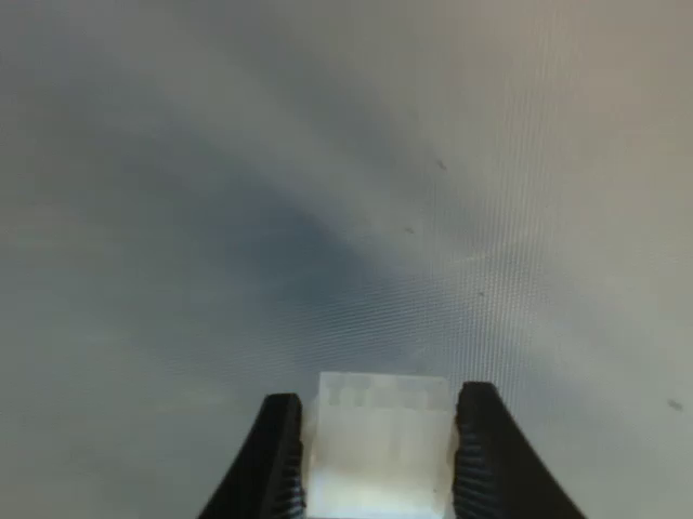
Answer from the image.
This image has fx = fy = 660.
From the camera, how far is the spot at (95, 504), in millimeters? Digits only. 154
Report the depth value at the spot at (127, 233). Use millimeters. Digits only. 121
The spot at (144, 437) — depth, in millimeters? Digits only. 144
